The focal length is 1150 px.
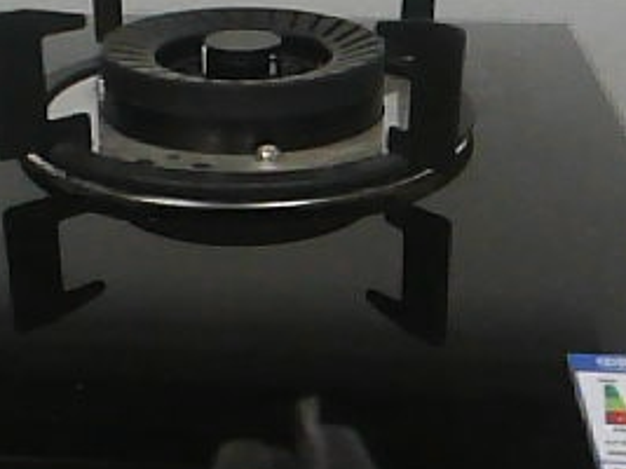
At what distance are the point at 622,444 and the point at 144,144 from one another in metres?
0.21

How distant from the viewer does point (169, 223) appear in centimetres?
36.1

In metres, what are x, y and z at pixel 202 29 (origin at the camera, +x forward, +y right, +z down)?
(0.462, -0.044, -0.083)

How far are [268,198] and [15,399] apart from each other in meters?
0.12

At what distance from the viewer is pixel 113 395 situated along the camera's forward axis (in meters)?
0.27

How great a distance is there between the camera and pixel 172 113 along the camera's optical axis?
396 millimetres

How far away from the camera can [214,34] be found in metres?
0.44

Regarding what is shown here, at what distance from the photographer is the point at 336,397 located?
0.27 meters

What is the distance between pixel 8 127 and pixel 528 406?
0.648 feet

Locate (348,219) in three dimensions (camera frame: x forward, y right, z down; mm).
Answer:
(366, 11, -5)

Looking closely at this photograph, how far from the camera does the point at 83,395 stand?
0.27 metres

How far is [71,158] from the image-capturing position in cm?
38.6

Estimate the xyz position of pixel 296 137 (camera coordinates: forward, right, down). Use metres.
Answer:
(0.396, -0.006, -0.033)

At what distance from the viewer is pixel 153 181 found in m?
0.37

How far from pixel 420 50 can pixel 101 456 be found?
0.569 feet

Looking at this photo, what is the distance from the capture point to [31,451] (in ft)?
0.83
